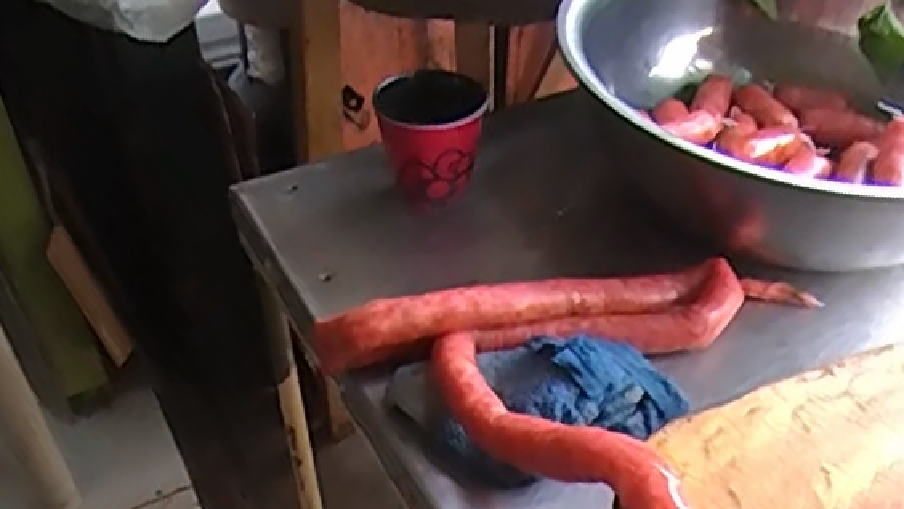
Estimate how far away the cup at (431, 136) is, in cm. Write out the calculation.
Edges: (430, 69), (430, 201)
Actual span ~ 10.3 cm
Apparent span = 201 - 69 = 132 px
Focal length ~ 920 px
Depth = focal length * actual span / apparent span = 920 * 10.3 / 132 = 71.8 cm
